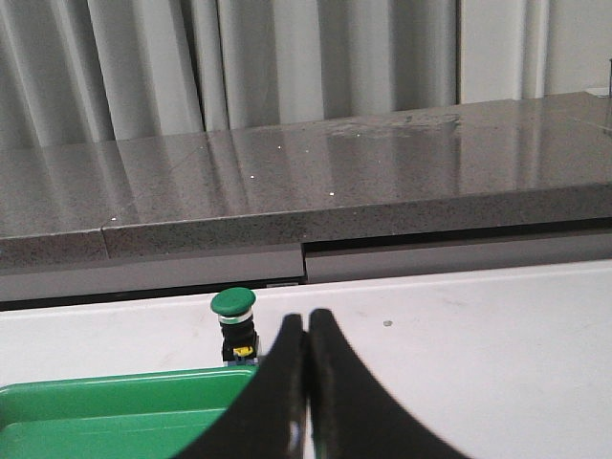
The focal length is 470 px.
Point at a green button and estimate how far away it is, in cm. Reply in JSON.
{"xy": [232, 301], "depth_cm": 39.6}
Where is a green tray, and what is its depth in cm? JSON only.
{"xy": [149, 415], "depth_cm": 39.1}
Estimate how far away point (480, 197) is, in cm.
51.2
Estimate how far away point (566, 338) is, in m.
0.424
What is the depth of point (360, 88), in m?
1.143
